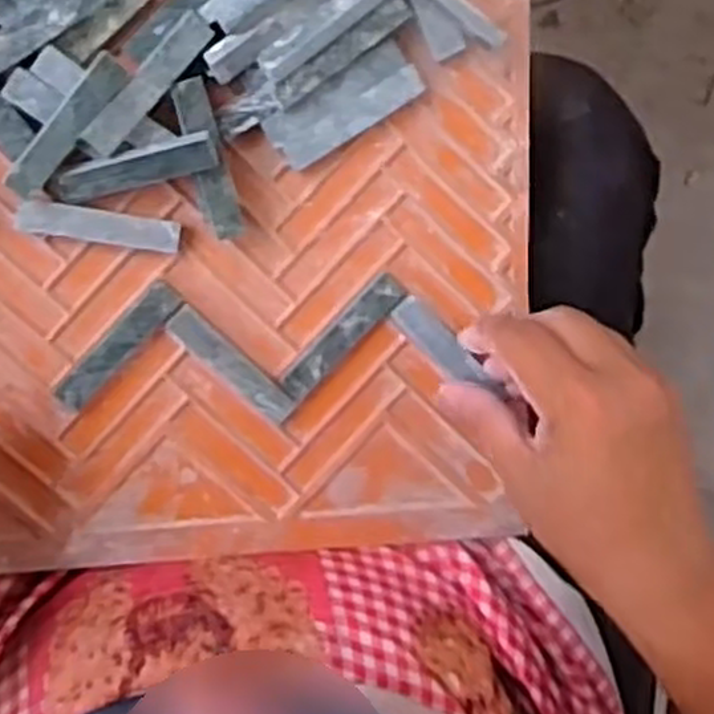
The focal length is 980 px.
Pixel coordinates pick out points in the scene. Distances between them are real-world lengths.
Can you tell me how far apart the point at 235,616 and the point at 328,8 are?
23.7cm

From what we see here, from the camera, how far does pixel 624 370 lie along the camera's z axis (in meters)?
0.363

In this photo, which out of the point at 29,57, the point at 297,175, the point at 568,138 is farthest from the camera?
the point at 568,138

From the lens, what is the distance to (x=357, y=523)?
43.2cm

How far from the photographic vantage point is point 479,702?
400mm

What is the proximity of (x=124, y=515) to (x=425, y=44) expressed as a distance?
0.757ft

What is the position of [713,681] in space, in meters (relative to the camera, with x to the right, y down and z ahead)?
(0.123, 0.112, 0.363)

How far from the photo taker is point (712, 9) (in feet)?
2.906

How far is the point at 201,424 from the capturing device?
0.411 meters

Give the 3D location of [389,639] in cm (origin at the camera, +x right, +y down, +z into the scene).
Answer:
(1.2, 10.8, 39.3)

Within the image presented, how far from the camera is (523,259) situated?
1.364ft

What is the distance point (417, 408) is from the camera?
42.5cm

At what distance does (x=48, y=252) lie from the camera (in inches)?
15.13

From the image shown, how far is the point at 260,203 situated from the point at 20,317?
0.350 feet

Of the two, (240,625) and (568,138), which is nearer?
(240,625)

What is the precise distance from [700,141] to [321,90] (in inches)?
23.66

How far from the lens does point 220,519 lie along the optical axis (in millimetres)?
418

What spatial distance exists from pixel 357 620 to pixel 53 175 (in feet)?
0.690

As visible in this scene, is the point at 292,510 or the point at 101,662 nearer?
the point at 101,662

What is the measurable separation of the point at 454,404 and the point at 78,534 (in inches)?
6.48

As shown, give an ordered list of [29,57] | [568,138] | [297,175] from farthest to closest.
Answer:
1. [568,138]
2. [297,175]
3. [29,57]

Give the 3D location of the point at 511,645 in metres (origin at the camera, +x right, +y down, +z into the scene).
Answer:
(0.063, 0.119, 0.425)
